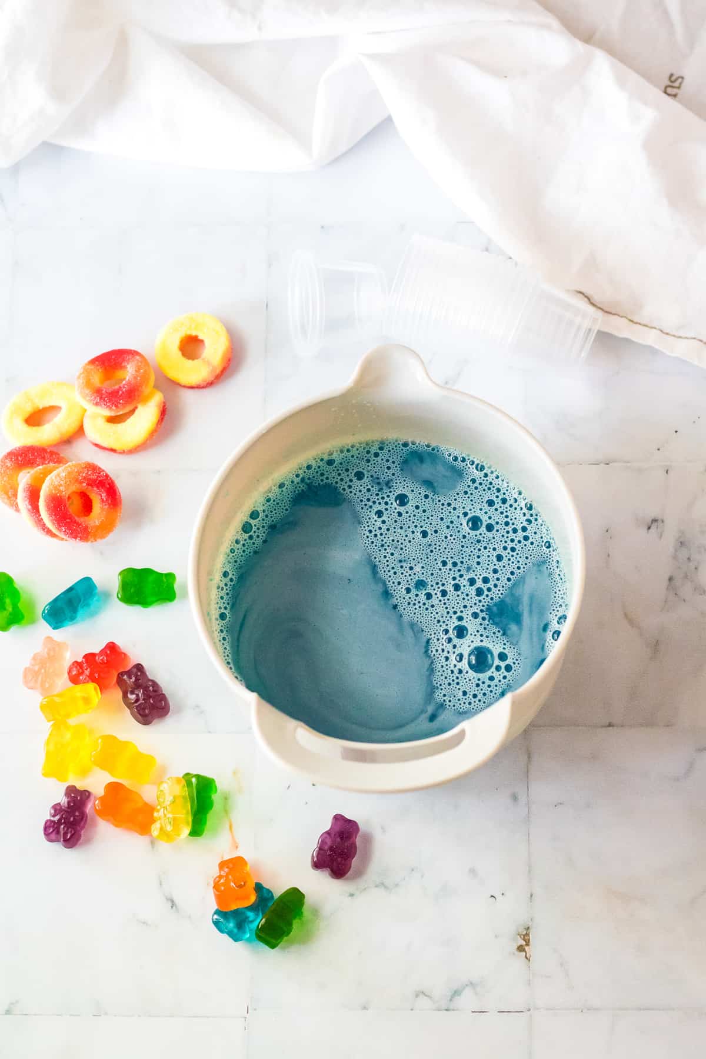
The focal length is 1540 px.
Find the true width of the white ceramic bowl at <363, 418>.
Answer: Approx. 17.9 cm
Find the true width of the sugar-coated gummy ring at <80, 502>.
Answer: Approx. 3.8 cm
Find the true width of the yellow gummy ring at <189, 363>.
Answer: Approx. 3.6 cm
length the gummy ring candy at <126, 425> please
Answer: Approx. 3.8 cm
